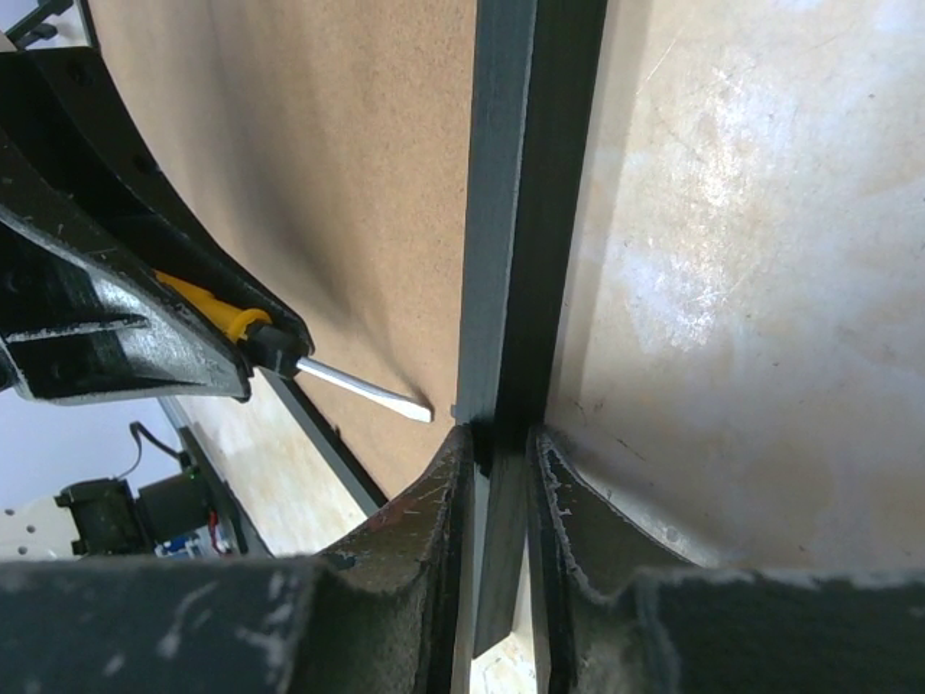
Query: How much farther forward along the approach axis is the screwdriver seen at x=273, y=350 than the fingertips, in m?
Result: 0.037 meters.
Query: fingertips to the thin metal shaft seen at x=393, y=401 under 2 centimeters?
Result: No.
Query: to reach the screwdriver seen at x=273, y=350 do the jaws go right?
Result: No.
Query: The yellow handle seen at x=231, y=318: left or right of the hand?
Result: Left.
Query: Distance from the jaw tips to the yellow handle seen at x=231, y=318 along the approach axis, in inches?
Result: 1.8 inches.
